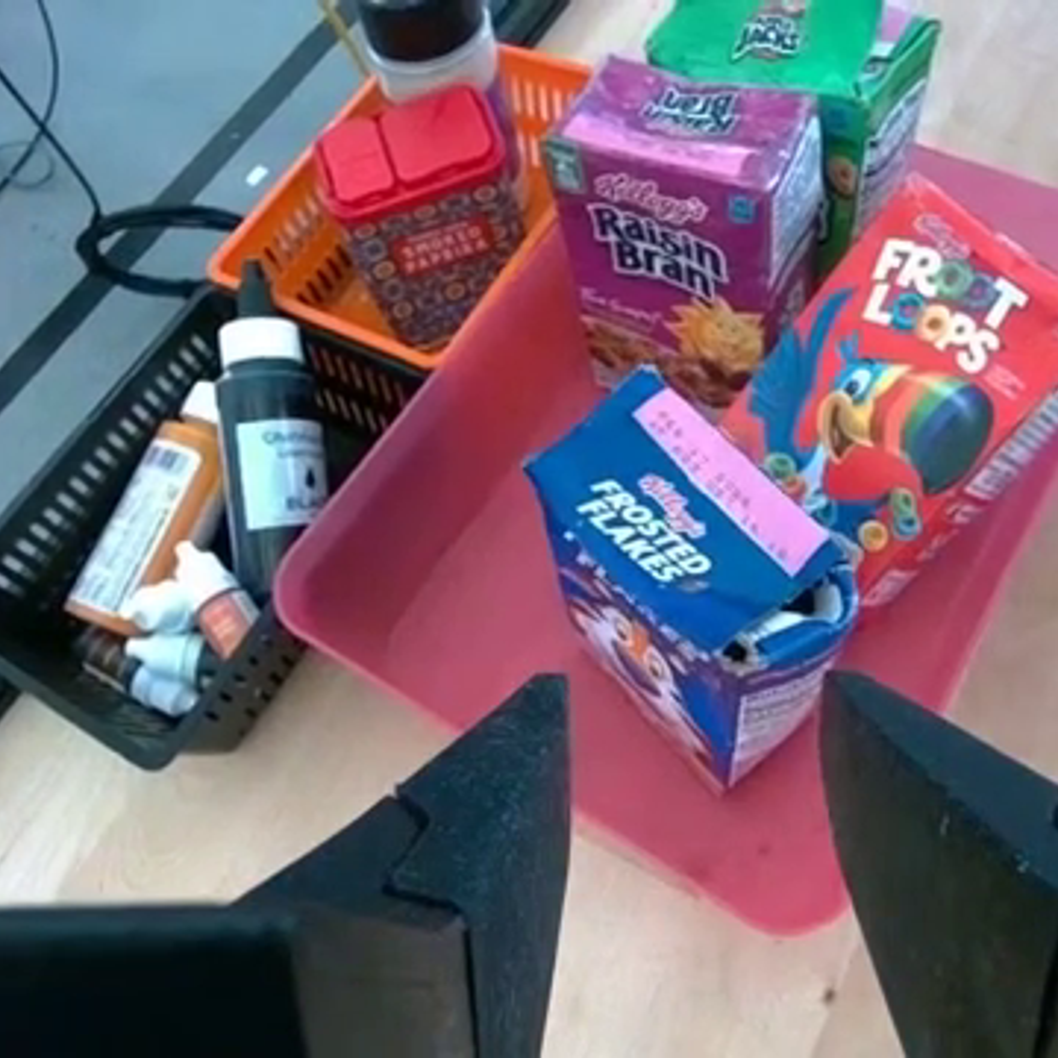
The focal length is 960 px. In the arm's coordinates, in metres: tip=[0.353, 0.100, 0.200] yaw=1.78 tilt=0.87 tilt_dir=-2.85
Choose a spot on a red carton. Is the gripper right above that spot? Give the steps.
Red carton: at (924, 380)
Where the gripper would land: (699, 934)
Error right in the image ≈ 0.072 m
Error up in the image ≈ 0.136 m
Image right, in the arm's axes = (cos(yaw), sin(yaw)) = (cos(1.78), sin(1.78)) = (-0.208, 0.978)
Image up, in the arm's axes = (-sin(yaw), cos(yaw)) = (-0.978, -0.208)
Move = error right · image right + error up · image up = 0.072 · (-0.208, 0.978) + 0.136 · (-0.978, -0.208) = (-0.148, 0.042) m
New position = tip + move = (0.353, 0.100) + (-0.148, 0.042) = (0.205, 0.142) m
Length of the move = √((-0.148)² + 0.042²) = 0.154 m
Lined up (within 0.02 m)? 0.154 ≥ 0.02, so no
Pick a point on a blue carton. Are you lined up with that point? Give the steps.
Blue carton: at (706, 577)
Where the gripper would land: (699, 934)
Error right in the image ≈ 0.005 m
Error up in the image ≈ 0.059 m
Image right, in the arm's axes = (cos(yaw), sin(yaw)) = (cos(1.78), sin(1.78)) = (-0.208, 0.978)
Image up, in the arm's axes = (-sin(yaw), cos(yaw)) = (-0.978, -0.208)
Move = error right · image right + error up · image up = 0.005 · (-0.208, 0.978) + 0.059 · (-0.978, -0.208) = (-0.059, -0.007) m
New position = tip + move = (0.353, 0.100) + (-0.059, -0.007) = (0.294, 0.093) m
Length of the move = √((-0.059)² + (-0.007)²) = 0.059 m
Lined up (within 0.02 m)? 0.059 ≥ 0.02, so no
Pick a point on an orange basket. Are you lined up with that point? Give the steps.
Orange basket: at (289, 233)
Where the gripper would land: (699, 934)
Error right in the image ≈ -0.150 m
Error up in the image ≈ 0.255 m
Image right, in the arm's axes = (cos(yaw), sin(yaw)) = (cos(1.78), sin(1.78)) = (-0.208, 0.978)
Image up, in the arm's axes = (-sin(yaw), cos(yaw)) = (-0.978, -0.208)
Move = error right · image right + error up · image up = -0.150 · (-0.208, 0.978) + 0.255 · (-0.978, -0.208) = (-0.218, -0.200) m
New position = tip + move = (0.353, 0.100) + (-0.218, -0.200) = (0.135, -0.100) m
Length of the move = √((-0.218)² + (-0.200)²) = 0.296 m
Lined up (within 0.02 m)? 0.296 ≥ 0.02, so no
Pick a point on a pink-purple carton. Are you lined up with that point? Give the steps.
Pink-purple carton: at (683, 157)
Where the gripper would land: (699, 934)
Error right in the image ≈ 0.006 m
Error up in the image ≈ 0.183 m
Image right, in the arm's axes = (cos(yaw), sin(yaw)) = (cos(1.78), sin(1.78)) = (-0.208, 0.978)
Image up, in the arm's axes = (-sin(yaw), cos(yaw)) = (-0.978, -0.208)
Move = error right · image right + error up · image up = 0.006 · (-0.208, 0.978) + 0.183 · (-0.978, -0.208) = (-0.180, -0.032) m
New position = tip + move = (0.353, 0.100) + (-0.180, -0.032) = (0.173, 0.068) m
Length of the move = √((-0.180)² + (-0.032)²) = 0.183 m
Lined up (within 0.02 m)? 0.183 ≥ 0.02, so no
